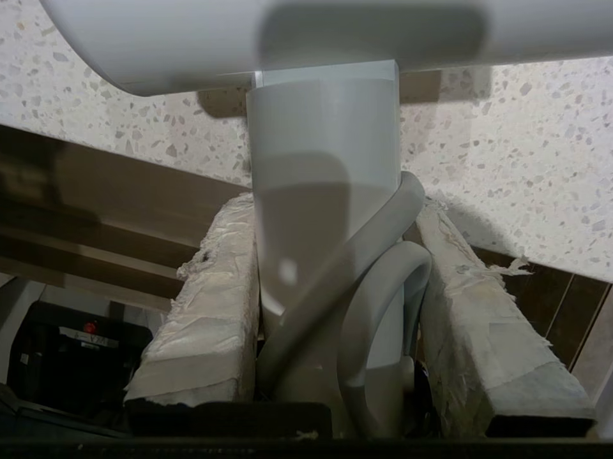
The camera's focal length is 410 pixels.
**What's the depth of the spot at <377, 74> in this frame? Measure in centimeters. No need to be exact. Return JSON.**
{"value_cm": 9}

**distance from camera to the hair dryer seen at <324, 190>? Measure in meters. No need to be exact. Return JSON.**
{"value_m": 0.10}

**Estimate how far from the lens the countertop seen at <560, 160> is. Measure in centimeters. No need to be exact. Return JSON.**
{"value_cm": 17}

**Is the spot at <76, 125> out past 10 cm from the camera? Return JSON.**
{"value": true}

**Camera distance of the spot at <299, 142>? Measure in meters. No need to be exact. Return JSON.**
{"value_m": 0.10}

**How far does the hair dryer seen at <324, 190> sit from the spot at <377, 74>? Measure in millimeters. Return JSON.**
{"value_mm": 29}

